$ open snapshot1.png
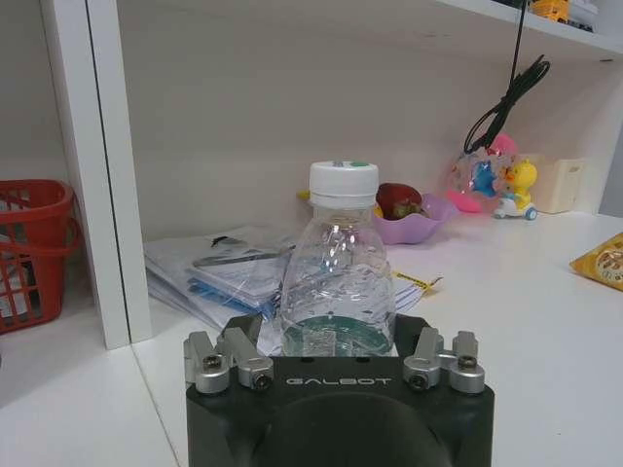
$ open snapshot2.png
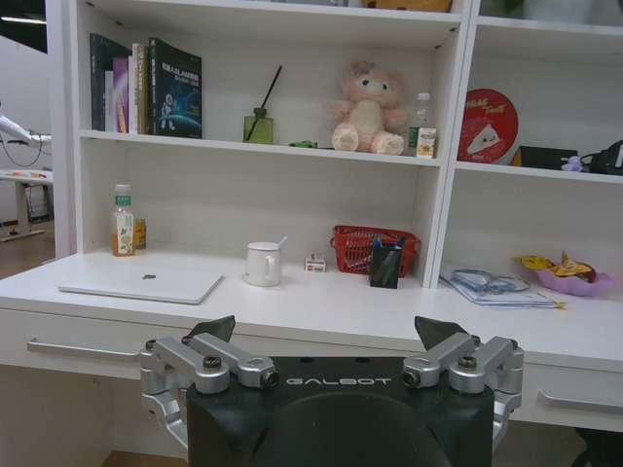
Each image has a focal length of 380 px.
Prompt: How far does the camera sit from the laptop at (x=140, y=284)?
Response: About 84.7 cm

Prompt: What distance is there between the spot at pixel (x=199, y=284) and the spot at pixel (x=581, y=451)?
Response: About 127.6 cm

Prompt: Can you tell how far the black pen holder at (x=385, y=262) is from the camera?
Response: About 99.4 cm

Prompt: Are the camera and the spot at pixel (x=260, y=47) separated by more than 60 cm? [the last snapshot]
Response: Yes

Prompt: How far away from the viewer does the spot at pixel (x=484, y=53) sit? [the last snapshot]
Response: About 110.8 cm

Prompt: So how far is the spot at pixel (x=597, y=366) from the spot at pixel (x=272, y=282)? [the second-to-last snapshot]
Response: About 30.1 cm

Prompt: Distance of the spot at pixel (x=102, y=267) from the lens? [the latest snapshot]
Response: About 94.2 cm

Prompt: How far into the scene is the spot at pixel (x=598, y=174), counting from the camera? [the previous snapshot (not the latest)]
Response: About 85.2 cm

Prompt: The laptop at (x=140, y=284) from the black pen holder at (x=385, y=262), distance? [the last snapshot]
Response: About 59.7 cm

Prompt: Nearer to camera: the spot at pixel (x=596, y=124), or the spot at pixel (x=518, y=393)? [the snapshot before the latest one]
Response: The spot at pixel (x=518, y=393)

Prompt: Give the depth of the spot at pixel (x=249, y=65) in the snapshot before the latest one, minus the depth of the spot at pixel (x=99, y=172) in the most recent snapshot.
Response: -55.7 cm

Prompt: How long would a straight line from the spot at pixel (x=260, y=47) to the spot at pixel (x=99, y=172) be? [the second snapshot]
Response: About 61.6 cm

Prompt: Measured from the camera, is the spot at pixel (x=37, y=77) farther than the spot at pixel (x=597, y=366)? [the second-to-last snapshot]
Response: Yes

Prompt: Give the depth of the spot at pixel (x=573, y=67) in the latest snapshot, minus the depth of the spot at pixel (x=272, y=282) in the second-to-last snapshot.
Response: 74.5 cm

